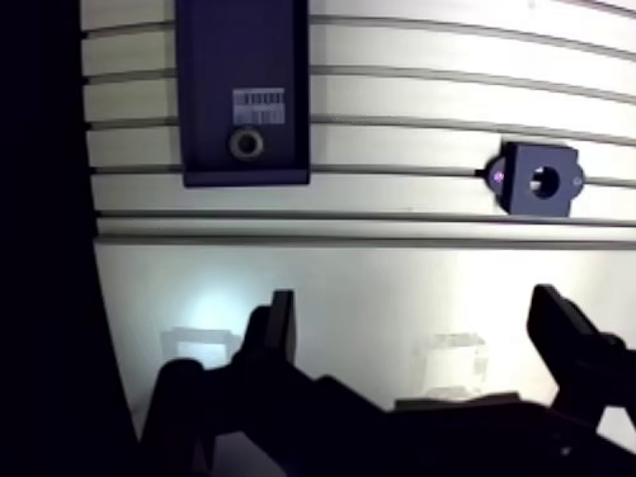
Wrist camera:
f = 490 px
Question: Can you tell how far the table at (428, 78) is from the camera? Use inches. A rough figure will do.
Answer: Roughly 18 inches.

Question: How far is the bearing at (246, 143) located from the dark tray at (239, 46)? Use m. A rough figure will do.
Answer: Around 0.10 meters.

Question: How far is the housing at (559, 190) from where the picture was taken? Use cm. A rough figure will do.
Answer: Roughly 47 centimeters from the viewpoint.

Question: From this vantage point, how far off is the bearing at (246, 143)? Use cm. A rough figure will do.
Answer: Somewhere near 47 centimeters.

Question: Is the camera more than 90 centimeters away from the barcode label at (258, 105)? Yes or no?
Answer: no

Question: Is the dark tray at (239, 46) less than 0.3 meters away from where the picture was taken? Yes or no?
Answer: no

